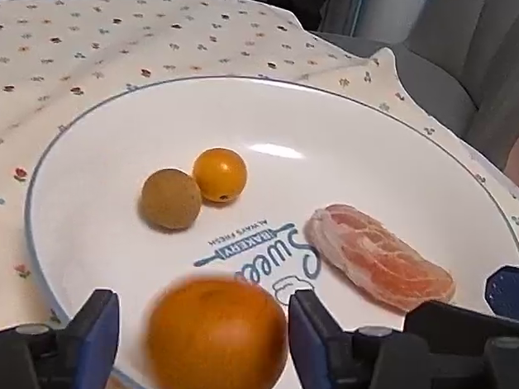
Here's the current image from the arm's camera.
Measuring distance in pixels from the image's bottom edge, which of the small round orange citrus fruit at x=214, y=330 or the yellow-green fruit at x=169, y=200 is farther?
The yellow-green fruit.

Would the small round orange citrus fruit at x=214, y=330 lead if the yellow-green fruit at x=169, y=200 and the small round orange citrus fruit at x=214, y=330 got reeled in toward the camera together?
Yes.

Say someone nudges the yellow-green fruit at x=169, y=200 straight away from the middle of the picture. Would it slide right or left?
Left.

